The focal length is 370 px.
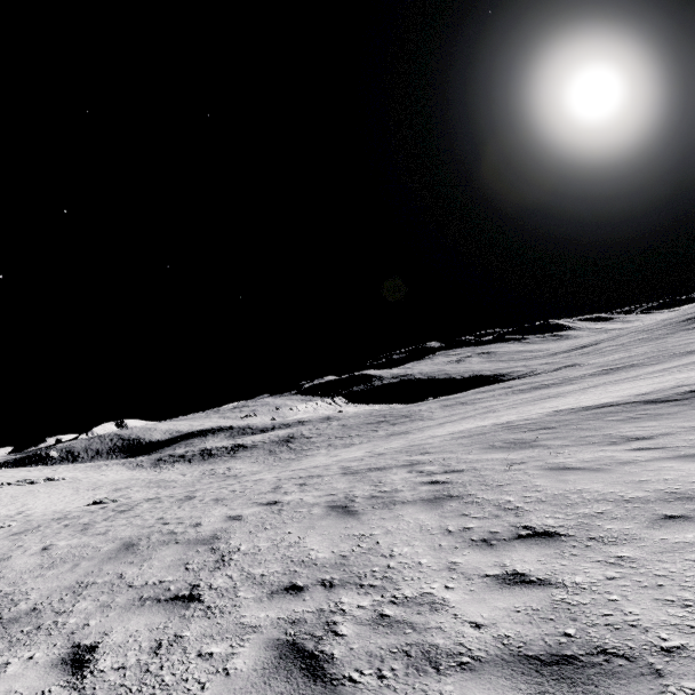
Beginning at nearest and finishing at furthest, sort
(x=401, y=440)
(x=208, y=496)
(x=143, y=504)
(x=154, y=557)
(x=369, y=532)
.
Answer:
(x=369, y=532) < (x=154, y=557) < (x=208, y=496) < (x=143, y=504) < (x=401, y=440)

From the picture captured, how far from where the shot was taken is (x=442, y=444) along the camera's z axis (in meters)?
13.9

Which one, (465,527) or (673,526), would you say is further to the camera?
(465,527)

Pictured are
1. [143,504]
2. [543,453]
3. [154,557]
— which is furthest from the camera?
[143,504]

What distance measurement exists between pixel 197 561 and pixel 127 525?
5.06 m

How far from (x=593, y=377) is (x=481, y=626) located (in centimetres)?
6232

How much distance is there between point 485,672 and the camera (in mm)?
2281

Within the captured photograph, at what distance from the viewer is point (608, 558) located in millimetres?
3381

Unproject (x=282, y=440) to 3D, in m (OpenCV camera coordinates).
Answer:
(-10.64, 15.50, 59.96)

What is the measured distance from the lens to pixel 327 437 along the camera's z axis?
54.3m

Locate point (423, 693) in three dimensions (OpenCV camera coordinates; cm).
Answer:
(45, 206, 220)

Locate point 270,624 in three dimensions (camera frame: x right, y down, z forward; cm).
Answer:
(-71, 255, 337)

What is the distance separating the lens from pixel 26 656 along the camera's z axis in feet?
11.8

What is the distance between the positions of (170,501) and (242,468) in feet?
103

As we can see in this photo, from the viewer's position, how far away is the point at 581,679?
2.07 m

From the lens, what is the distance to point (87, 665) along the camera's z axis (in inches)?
126

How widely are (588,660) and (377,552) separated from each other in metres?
2.70

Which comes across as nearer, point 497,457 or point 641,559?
point 641,559

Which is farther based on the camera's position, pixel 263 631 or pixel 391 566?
pixel 391 566

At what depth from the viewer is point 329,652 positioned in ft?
9.12

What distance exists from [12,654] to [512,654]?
15.8 feet

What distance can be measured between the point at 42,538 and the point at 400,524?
9.66 m

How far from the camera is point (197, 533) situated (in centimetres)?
690
